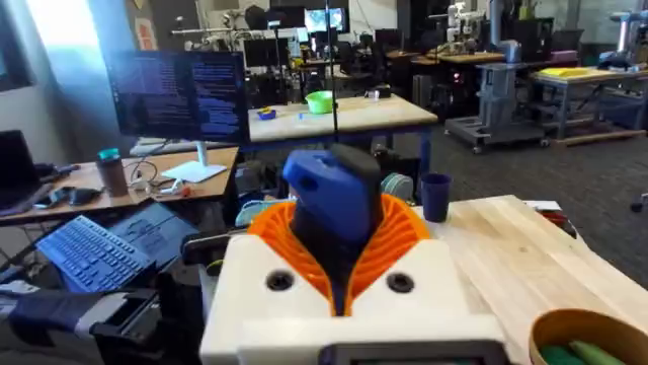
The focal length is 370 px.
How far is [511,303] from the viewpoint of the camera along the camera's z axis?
0.620 meters

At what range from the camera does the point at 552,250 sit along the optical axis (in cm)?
74.5

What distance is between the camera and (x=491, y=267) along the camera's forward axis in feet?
2.338

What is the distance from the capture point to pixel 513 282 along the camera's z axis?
2.191ft
